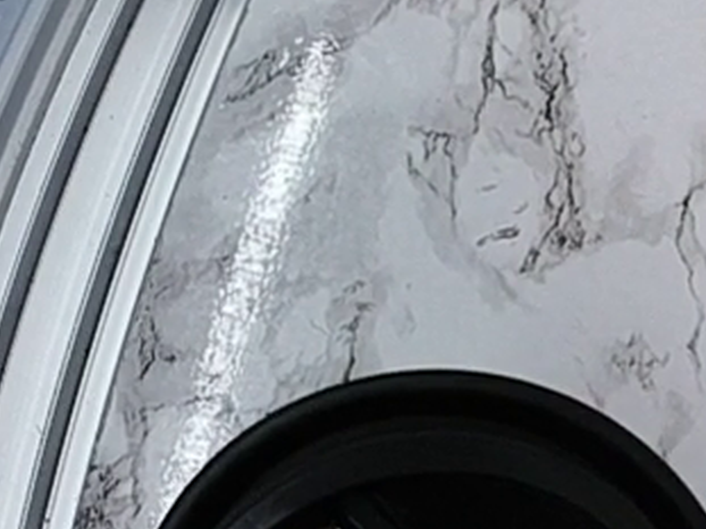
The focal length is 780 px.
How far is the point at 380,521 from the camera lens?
0.311 ft

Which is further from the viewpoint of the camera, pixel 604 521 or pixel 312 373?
pixel 312 373

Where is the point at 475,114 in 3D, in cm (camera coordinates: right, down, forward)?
(3.7, -4.6, 23.4)

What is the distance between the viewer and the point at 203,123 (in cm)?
24.5

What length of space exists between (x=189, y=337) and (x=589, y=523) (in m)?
0.156

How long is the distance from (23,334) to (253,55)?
116mm

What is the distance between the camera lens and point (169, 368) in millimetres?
225

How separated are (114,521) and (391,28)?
17.4 centimetres

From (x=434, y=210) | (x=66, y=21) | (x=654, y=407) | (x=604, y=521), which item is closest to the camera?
(x=604, y=521)

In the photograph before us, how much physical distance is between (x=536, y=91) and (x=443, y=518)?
0.169 metres

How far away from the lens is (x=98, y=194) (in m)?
0.244

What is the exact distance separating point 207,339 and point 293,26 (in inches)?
4.13

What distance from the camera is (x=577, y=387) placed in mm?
210

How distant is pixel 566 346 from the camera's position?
214 mm

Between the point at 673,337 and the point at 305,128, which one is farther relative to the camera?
the point at 305,128

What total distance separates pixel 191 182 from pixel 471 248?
88 millimetres

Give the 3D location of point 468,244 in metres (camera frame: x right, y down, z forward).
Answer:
(0.033, -0.006, 0.224)

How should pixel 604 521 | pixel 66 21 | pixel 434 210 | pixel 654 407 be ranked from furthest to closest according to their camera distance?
pixel 66 21
pixel 434 210
pixel 654 407
pixel 604 521

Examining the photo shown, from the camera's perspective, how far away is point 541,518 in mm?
94

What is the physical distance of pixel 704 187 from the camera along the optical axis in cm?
22.0

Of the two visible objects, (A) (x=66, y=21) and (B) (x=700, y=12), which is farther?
(A) (x=66, y=21)

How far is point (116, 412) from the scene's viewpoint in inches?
8.82

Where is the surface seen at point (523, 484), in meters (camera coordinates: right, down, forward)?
(0.021, 0.028, 0.095)
